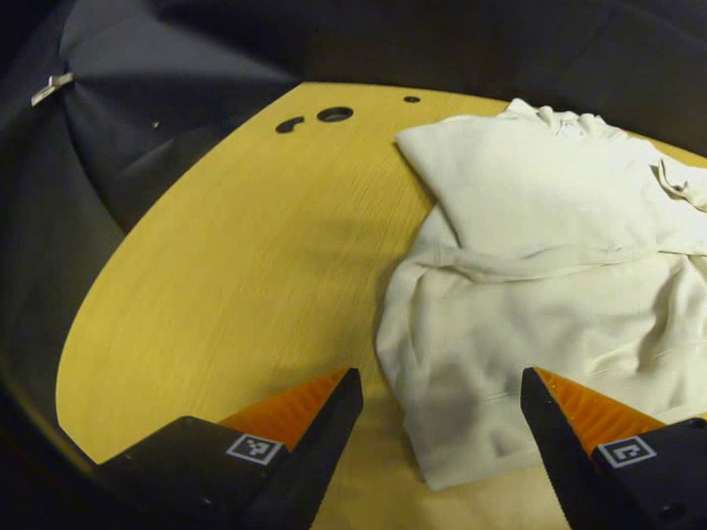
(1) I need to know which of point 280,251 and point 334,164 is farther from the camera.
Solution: point 334,164
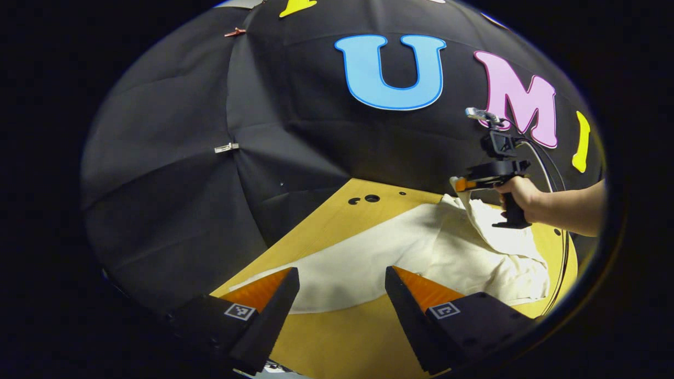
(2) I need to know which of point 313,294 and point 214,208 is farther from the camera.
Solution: point 214,208
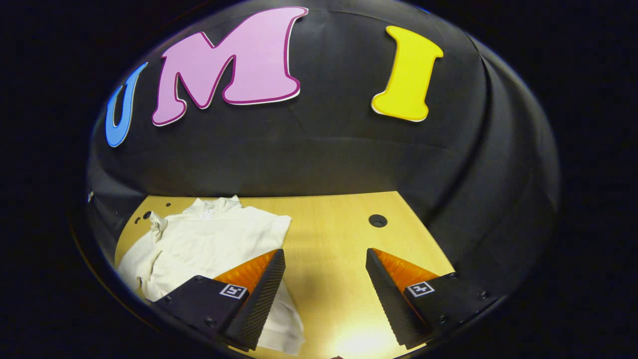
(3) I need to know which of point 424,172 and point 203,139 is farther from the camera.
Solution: point 424,172
